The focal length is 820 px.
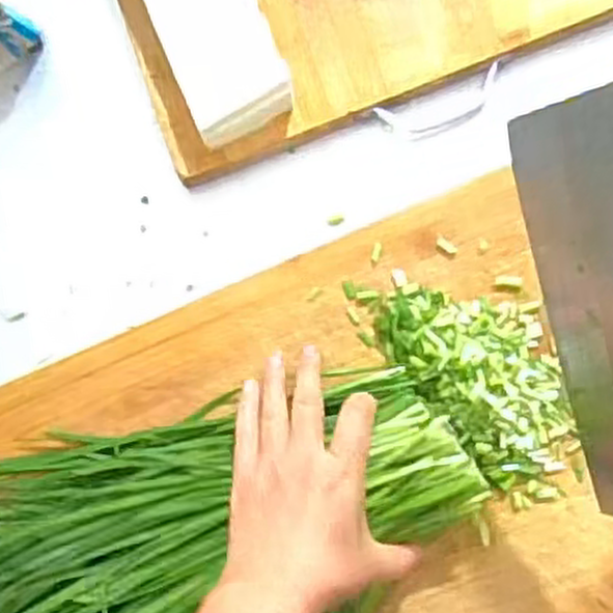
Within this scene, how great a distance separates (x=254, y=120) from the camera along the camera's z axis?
0.545 meters

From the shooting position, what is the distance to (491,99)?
1.834ft

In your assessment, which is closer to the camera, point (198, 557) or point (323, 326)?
point (198, 557)

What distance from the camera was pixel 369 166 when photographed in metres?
0.570

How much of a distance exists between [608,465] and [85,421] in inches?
13.00

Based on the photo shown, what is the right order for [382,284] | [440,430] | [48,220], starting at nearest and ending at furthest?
[440,430], [382,284], [48,220]

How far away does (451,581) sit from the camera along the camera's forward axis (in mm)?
492

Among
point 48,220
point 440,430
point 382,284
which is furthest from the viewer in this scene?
point 48,220

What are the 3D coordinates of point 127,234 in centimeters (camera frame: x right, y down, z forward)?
(-12.4, -4.6, 57.5)

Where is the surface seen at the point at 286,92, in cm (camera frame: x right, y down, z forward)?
(-1.4, -12.9, 54.3)

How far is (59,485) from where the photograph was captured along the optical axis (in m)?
0.516

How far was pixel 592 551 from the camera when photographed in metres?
0.489

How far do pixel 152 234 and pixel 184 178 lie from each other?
0.044 meters

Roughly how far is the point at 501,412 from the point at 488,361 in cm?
3.2

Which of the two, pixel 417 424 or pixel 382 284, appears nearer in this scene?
pixel 417 424

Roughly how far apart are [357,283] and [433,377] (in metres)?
0.079

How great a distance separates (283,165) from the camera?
0.576 m

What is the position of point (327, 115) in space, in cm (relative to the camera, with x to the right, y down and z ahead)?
(1.2, -11.9, 56.2)

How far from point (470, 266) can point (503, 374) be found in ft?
0.242

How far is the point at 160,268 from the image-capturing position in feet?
1.875

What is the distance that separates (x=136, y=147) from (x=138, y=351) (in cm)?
14.1

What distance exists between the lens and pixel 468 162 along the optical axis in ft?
1.838

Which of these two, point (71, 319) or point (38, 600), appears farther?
point (71, 319)
